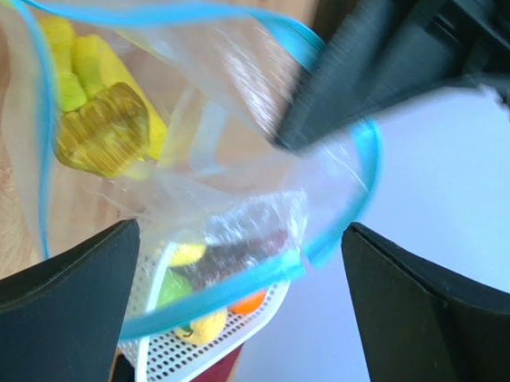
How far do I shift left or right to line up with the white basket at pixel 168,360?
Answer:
Left 3.5 inches
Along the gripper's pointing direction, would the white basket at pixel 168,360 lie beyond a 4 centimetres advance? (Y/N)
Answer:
Y
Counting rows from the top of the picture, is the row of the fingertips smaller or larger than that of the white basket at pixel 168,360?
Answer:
Smaller
